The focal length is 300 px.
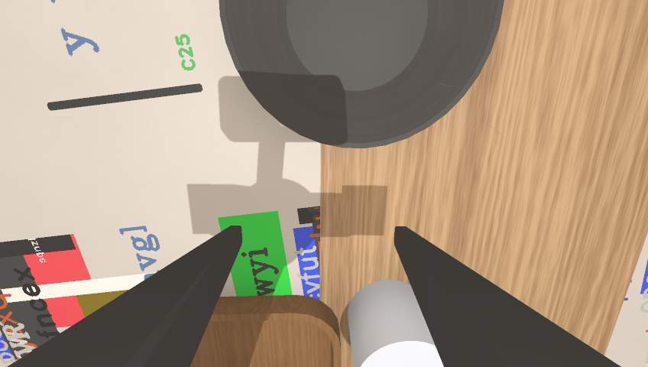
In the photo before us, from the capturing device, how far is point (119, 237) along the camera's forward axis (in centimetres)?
20.7

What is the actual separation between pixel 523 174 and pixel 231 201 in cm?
19.5

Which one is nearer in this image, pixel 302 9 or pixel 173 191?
pixel 302 9

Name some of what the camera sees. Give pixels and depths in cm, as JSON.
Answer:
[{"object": "plate", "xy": [359, 62], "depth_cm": 17.1}, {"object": "cylinder", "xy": [390, 328], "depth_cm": 17.4}]

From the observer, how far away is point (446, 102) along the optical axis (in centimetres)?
16.1

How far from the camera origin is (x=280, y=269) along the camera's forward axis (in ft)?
0.705

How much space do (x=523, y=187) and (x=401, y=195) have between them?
0.266 ft

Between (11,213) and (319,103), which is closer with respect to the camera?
(319,103)

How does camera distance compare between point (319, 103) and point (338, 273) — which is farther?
point (338, 273)

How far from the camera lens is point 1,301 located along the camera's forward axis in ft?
0.725

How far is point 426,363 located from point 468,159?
12.5 centimetres

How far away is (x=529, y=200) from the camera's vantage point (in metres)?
0.200

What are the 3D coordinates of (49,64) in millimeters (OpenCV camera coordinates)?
(-162, -70, 175)

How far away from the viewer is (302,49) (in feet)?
0.555

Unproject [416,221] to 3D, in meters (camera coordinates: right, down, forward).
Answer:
(0.064, 0.026, 0.204)

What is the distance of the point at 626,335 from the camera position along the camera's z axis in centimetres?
23.3

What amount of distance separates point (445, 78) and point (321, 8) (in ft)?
0.257

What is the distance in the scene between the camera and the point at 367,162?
7.57 inches
